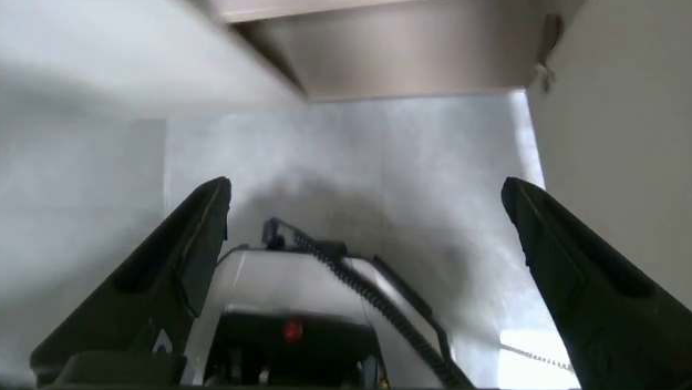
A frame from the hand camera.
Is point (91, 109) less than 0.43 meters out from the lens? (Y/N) N.
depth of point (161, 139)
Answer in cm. 91.9 centimeters.
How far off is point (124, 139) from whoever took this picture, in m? The camera is 0.819 meters from point (124, 139).
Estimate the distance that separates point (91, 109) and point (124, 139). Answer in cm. 13.1 centimeters
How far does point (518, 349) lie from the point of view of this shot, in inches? That's 27.3 inches.
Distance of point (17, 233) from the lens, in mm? That's 627 millimeters.
